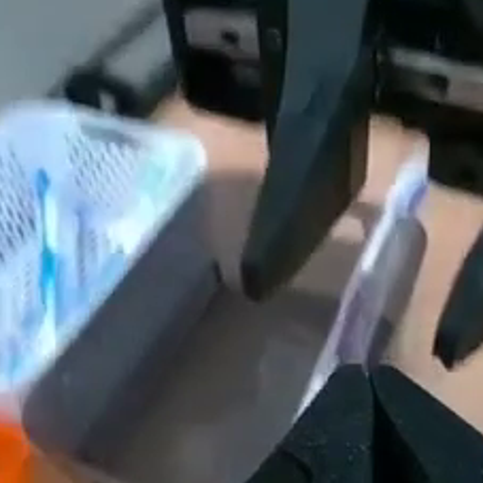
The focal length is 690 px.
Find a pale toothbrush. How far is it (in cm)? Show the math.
Location: (367, 286)
Edge pixels: (350, 280), (408, 303)
Span in pixels = √((408 - 350)² + (303 - 280)²) = 62 px
Physical span ≈ 3.3 cm
Depth = focal length × physical span / span in pixels = 690 × 3.3 / 62 = 36.7 cm
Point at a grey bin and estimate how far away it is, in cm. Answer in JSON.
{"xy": [167, 369], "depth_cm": 40.4}
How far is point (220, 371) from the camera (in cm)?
40.2
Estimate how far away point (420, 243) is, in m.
0.360
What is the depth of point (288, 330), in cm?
41.9
